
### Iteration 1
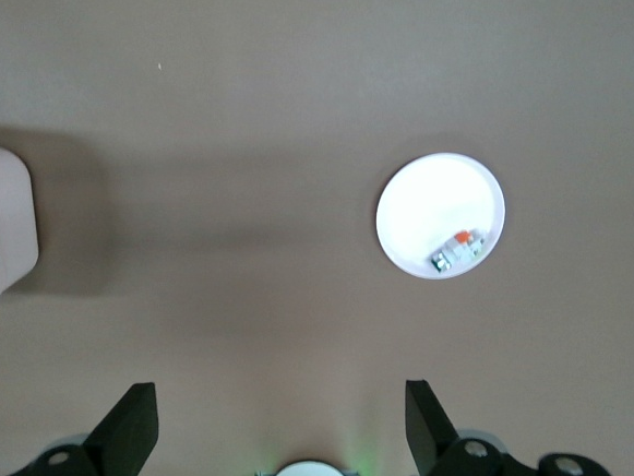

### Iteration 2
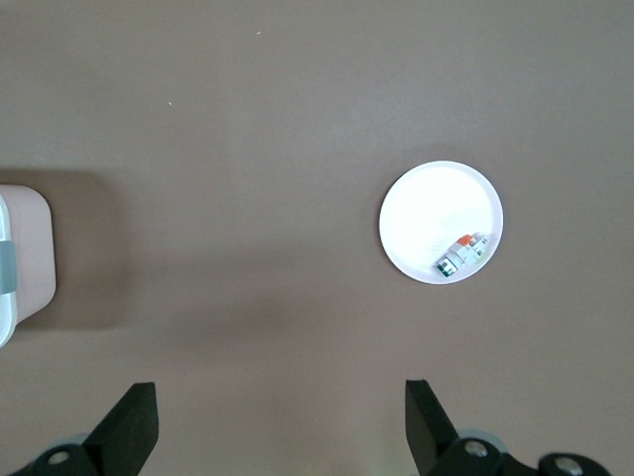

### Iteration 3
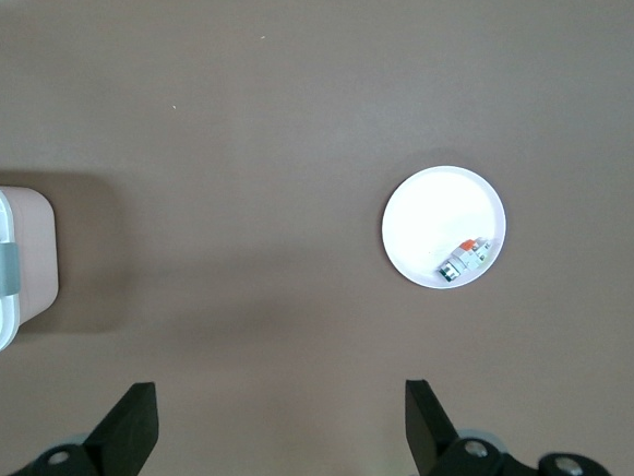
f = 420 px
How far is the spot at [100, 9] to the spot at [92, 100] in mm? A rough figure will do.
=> approximately 131 millimeters
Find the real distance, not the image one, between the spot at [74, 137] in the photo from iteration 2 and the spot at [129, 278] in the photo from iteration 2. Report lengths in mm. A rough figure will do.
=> approximately 232 millimeters
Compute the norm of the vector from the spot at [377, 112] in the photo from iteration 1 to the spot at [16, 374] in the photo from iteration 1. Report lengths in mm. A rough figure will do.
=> approximately 730 millimeters
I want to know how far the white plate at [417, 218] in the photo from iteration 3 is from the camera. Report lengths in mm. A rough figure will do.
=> approximately 644 millimeters
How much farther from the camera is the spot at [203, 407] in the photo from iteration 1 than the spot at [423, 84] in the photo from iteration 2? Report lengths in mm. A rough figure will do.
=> 105 millimeters
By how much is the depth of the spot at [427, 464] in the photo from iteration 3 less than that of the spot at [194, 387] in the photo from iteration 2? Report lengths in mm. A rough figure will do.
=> 562 millimeters
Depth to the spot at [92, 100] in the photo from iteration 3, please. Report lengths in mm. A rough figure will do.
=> approximately 624 millimeters
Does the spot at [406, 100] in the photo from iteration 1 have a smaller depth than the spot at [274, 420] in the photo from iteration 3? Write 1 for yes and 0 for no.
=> 1
